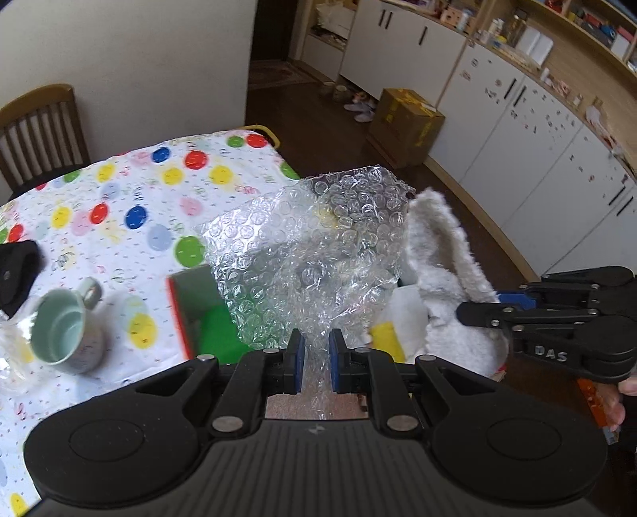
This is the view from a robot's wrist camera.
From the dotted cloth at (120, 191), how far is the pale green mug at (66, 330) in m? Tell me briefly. Approximately 0.250 metres.
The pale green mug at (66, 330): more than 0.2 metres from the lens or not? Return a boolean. true
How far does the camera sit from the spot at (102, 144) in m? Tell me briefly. 0.926 metres, roughly.
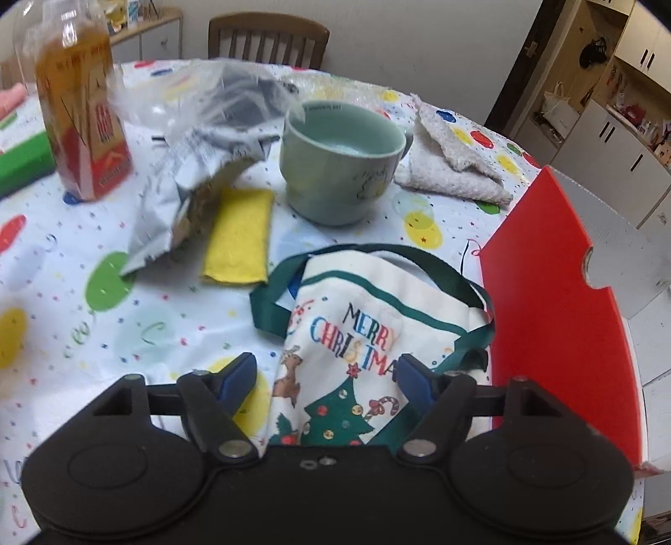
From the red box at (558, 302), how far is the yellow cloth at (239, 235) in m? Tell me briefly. Approximately 0.206 metres.
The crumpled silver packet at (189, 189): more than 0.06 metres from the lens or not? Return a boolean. true
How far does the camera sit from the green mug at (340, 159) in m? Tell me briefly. 0.180 metres, roughly.
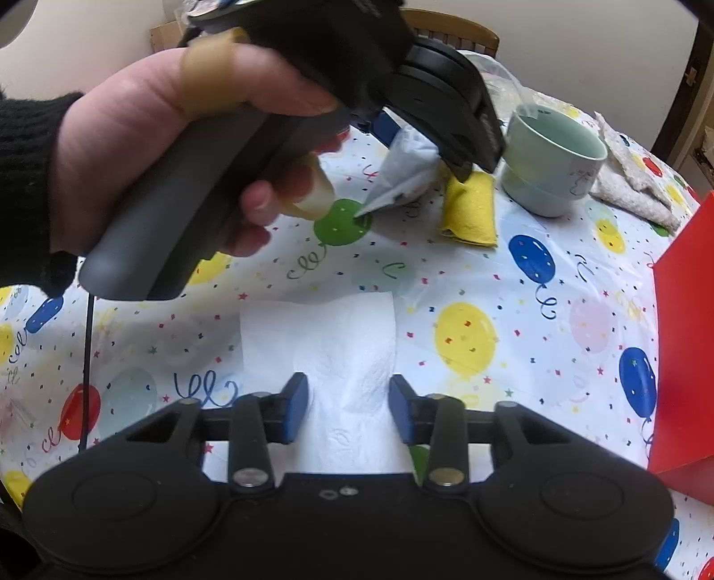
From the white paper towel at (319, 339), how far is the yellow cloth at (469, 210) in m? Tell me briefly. Approximately 0.142 metres.
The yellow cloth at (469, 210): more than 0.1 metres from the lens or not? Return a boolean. true
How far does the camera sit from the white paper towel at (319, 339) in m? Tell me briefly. 0.184 metres, roughly.
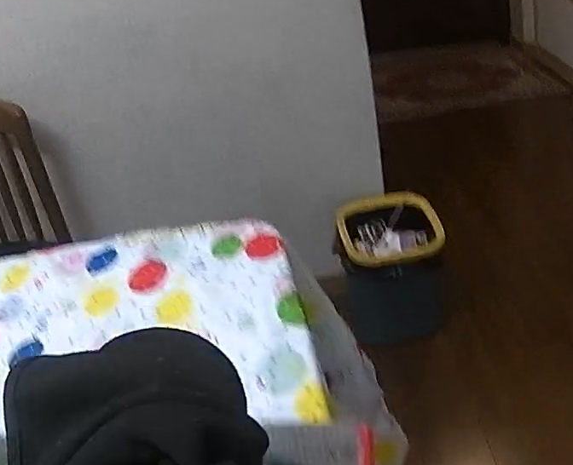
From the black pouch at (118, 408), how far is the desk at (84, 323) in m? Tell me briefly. Approximately 0.511 metres.
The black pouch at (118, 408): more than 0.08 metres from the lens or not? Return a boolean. true
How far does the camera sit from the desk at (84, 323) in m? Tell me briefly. 0.615 metres, roughly.
